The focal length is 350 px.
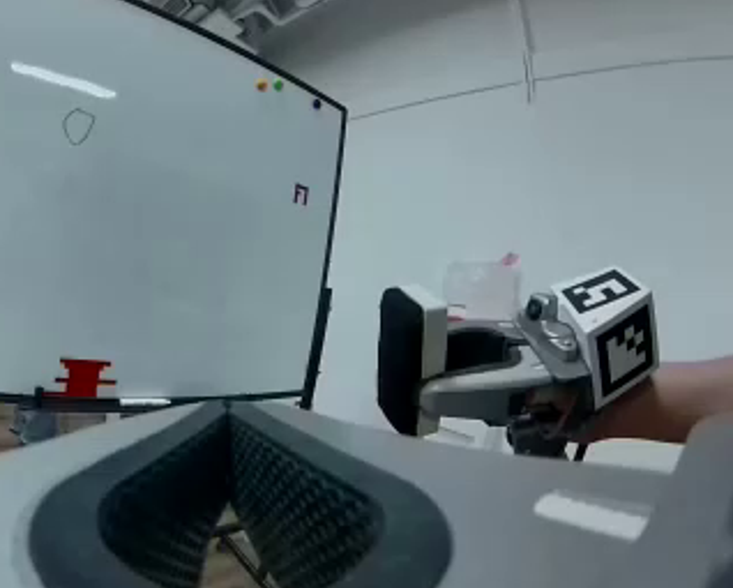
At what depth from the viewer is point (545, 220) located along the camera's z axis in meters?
1.412

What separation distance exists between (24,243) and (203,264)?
0.386 m

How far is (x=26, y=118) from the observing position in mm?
360

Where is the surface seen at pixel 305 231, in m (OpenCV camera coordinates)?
(-0.164, -0.172, 0.960)

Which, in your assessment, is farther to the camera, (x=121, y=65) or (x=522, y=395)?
(x=121, y=65)

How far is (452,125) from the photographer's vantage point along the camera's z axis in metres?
1.614

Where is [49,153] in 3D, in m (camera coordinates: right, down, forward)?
(-0.549, -0.246, 0.409)

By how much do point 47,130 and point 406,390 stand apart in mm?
697

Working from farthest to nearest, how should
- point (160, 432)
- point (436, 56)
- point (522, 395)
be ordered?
point (436, 56)
point (522, 395)
point (160, 432)

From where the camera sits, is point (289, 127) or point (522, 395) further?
point (289, 127)

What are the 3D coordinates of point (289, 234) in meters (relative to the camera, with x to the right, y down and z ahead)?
(-0.200, -0.159, 0.914)

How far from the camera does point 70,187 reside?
45.4cm

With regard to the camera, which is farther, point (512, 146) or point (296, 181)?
point (512, 146)

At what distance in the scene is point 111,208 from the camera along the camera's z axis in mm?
527

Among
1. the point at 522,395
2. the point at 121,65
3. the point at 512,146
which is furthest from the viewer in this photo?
the point at 512,146

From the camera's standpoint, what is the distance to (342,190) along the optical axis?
1.855 meters

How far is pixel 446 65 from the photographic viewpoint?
64.72 inches

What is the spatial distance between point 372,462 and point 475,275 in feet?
4.659

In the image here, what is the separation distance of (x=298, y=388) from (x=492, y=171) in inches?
47.12

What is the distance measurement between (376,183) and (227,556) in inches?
71.43

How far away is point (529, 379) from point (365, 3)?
2538 mm

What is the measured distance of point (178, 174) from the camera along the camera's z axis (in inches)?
24.89

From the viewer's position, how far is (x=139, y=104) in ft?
1.748
